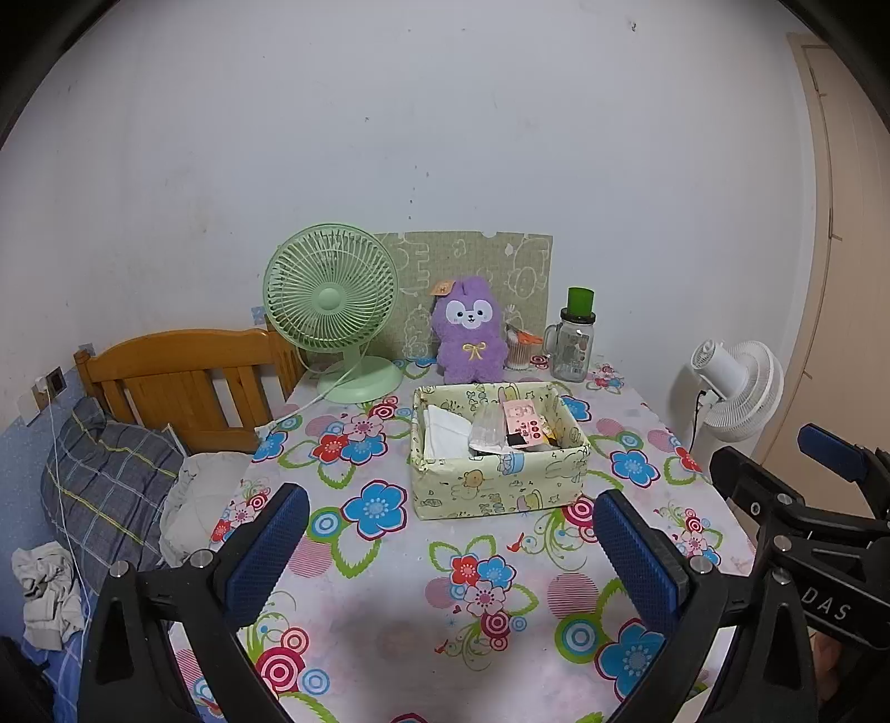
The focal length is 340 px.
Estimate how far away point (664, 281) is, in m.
0.72
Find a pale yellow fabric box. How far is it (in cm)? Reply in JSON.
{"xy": [494, 484], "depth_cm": 35.4}
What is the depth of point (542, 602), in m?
0.29
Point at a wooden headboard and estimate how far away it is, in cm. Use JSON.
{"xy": [178, 373], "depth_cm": 72.6}
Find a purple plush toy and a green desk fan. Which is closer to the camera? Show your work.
Purple plush toy: pixel (470, 334), depth ≈ 64.8 cm
Green desk fan: pixel (334, 301), depth ≈ 48.3 cm
Compare the depths: 48.3 < 64.8
Closer to the camera: green desk fan
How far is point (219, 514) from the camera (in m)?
0.46
